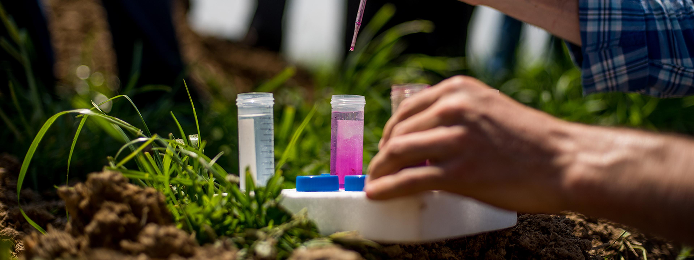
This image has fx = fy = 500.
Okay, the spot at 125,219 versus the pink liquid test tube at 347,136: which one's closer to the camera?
spot at 125,219
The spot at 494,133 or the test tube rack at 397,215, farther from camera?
test tube rack at 397,215
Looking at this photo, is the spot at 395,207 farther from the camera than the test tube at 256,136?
No
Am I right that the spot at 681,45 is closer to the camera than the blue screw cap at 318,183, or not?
No
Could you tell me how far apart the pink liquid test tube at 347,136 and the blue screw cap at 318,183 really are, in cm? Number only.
5.9
